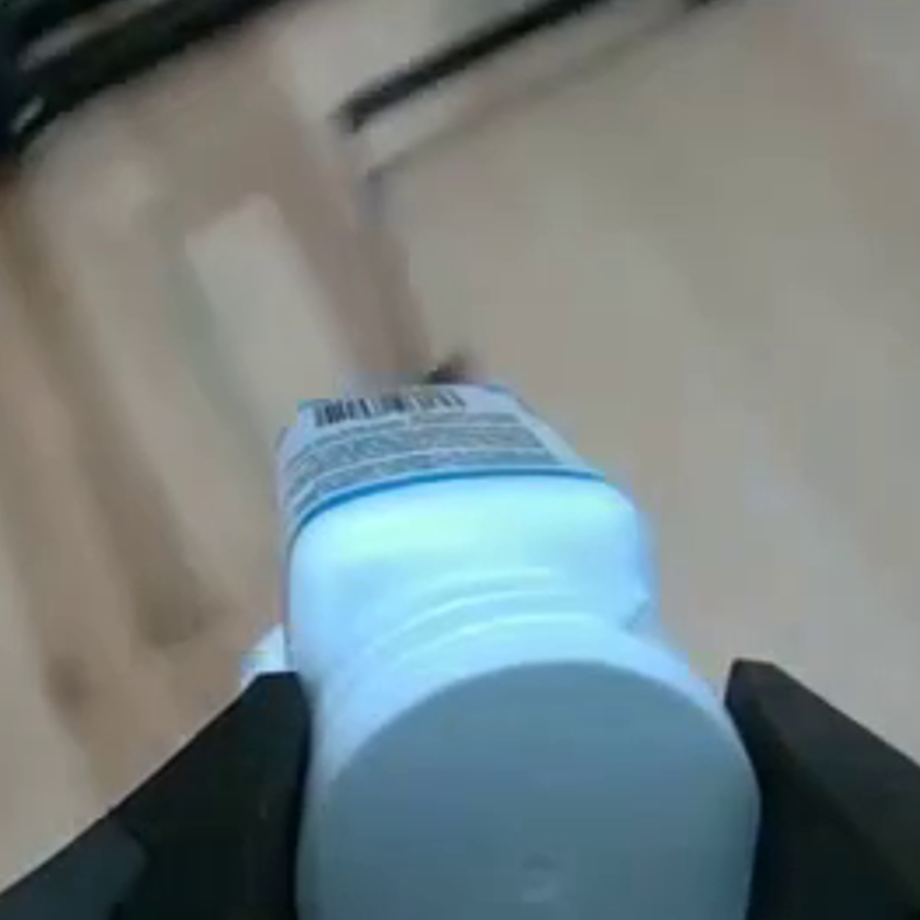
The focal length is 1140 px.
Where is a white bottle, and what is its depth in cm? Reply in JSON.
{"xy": [529, 841], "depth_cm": 8.7}
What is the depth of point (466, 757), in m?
0.085
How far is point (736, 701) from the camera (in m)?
0.097
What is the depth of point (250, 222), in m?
0.548
